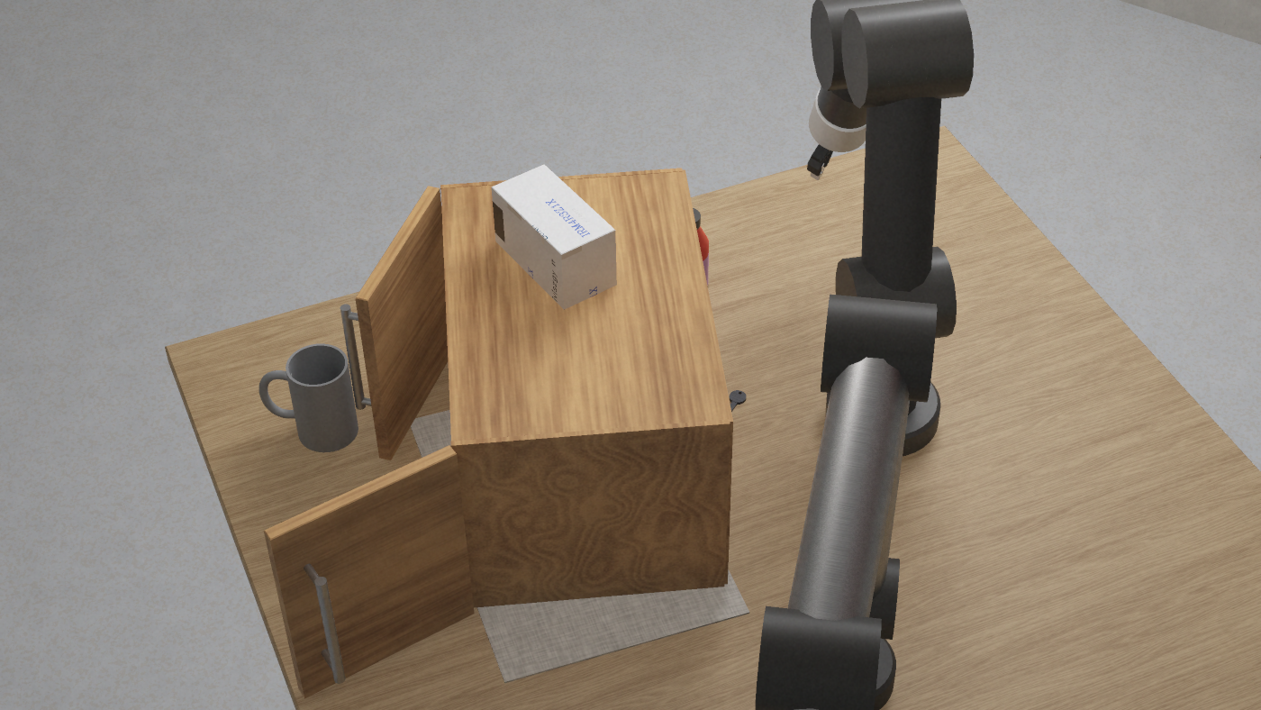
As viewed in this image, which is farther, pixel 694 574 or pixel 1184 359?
pixel 1184 359

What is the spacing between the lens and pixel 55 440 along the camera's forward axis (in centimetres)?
328.4

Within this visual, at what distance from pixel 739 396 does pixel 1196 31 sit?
2.366 meters

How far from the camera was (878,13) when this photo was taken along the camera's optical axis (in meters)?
1.824

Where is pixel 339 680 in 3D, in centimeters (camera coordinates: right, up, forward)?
(-27.9, -31.2, 183.1)

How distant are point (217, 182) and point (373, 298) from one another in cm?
194.1

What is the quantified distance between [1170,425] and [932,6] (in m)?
0.602

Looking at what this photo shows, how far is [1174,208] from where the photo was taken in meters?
3.696

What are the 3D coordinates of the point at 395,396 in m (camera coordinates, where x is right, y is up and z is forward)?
(-0.255, -0.046, 2.079)

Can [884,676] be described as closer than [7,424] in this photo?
Yes

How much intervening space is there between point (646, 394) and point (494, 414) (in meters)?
0.147

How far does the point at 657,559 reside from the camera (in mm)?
1935

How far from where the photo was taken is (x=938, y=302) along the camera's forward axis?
1.980 metres

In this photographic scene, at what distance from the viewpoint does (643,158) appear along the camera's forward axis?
3832 mm

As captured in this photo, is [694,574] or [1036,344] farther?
[1036,344]

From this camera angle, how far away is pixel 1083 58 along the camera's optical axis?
13.326 feet

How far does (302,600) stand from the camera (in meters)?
1.786
